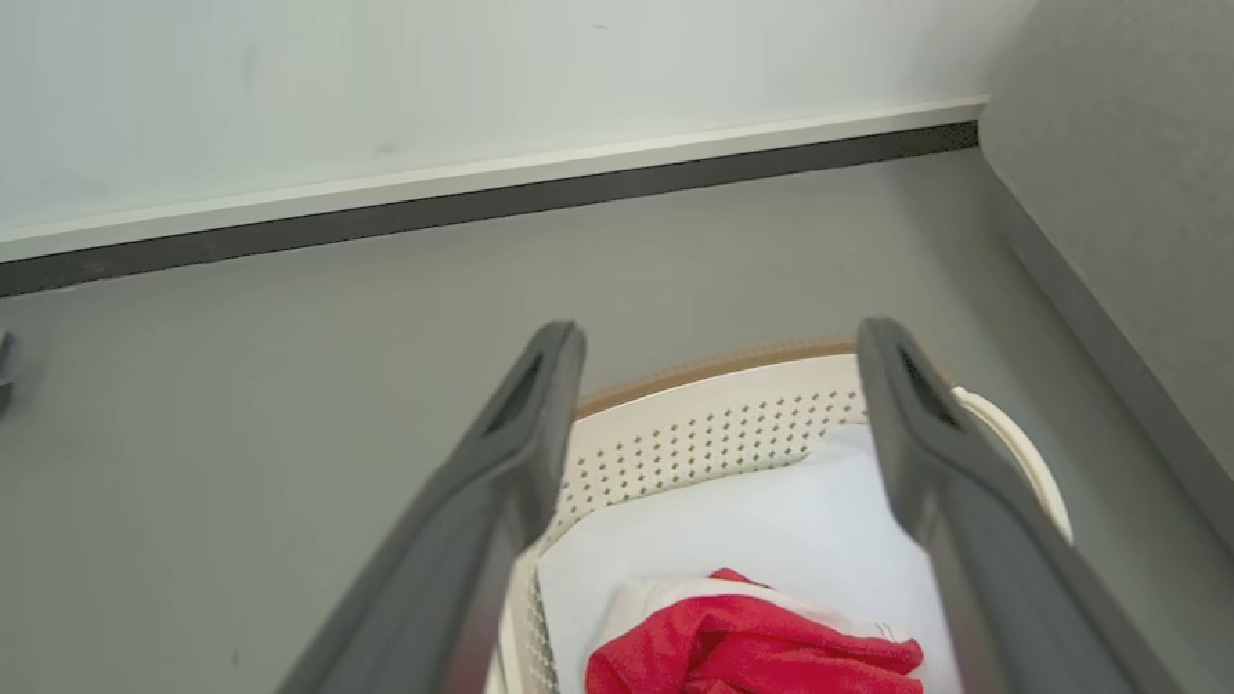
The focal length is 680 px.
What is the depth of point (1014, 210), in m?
0.617
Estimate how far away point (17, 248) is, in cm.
56.9
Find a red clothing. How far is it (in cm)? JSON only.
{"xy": [732, 676], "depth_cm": 35.2}
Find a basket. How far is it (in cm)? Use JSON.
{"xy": [725, 418], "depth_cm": 45.6}
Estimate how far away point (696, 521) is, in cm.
46.1
